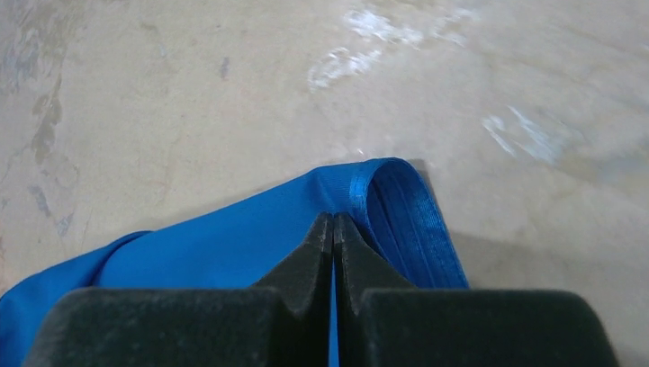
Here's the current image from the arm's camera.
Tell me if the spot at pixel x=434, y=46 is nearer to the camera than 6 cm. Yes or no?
No

